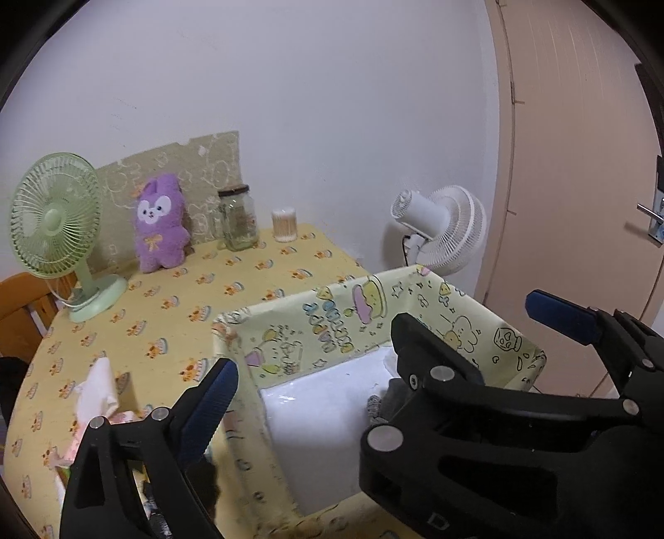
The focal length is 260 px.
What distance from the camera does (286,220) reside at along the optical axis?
0.554m

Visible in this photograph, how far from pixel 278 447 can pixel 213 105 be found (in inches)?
26.84

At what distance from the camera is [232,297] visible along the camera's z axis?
0.381 m

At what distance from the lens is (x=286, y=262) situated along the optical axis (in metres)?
0.475

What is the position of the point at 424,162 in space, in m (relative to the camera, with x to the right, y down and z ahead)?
(0.312, -0.442, 0.768)

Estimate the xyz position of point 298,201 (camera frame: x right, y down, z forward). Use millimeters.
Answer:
(-99, -244, 671)

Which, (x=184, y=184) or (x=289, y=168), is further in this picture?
(x=289, y=168)

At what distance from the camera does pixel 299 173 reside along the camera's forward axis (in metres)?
0.631

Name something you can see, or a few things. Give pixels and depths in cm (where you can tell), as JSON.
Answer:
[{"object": "pale cloth", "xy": [97, 390]}, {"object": "tablecloth", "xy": [174, 307], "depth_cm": 36.0}, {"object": "green fan", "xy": [57, 219]}, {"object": "purple plush rabbit", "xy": [159, 224], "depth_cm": 44.6}, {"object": "glass jar", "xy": [237, 218]}]

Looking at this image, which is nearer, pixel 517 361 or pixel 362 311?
pixel 517 361

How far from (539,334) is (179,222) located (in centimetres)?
136.8

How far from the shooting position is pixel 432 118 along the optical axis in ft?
2.267

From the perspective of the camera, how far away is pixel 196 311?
0.349 metres

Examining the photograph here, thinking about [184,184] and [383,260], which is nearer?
[184,184]

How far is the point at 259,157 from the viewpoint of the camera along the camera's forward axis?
566 mm

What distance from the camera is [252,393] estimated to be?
17.5 centimetres

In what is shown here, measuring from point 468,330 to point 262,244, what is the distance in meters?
0.498

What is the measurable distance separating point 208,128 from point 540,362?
2.347ft
